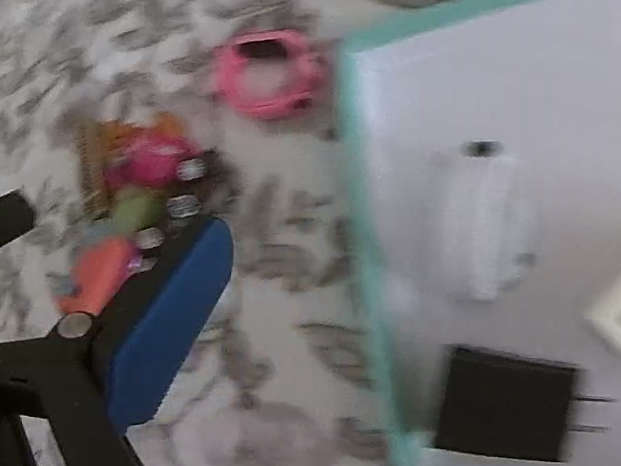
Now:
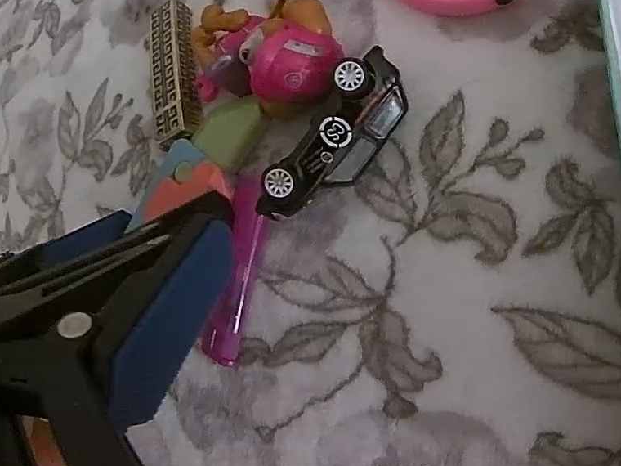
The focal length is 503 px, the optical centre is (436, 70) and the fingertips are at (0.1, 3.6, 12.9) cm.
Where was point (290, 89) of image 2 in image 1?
[156, 179]
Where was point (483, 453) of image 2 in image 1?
[306, 436]
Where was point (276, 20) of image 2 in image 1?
[153, 130]
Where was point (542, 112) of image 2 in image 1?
[332, 183]
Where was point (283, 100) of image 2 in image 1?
[158, 186]
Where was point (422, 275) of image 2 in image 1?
[252, 303]
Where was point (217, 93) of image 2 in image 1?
[123, 184]
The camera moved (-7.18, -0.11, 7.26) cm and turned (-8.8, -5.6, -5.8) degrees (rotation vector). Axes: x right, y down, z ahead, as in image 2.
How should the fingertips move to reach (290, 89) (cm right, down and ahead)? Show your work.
In image 1: (156, 179)
Lens distortion: too large to triangulate
Depth ≈ 17.7 cm
Right of the camera ≈ -5.3 cm
Down from the camera ≈ 0.7 cm
Offset = (right, down, depth) − fingertips = (-5.3, 0.7, 17.7) − (0.1, 3.6, 12.9) = (-5.4, -2.9, 4.8) cm
Between the fingers? no
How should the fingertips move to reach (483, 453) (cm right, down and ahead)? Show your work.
In image 1: (306, 436)
Lens distortion: too large to triangulate
Depth ≈ 13.4 cm
Right of the camera ≈ 1.6 cm
Down from the camera ≈ 13.0 cm
Offset = (right, down, depth) − fingertips = (1.6, 13.0, 13.4) − (0.1, 3.6, 12.9) = (1.5, 9.4, 0.5) cm
Between the fingers? no
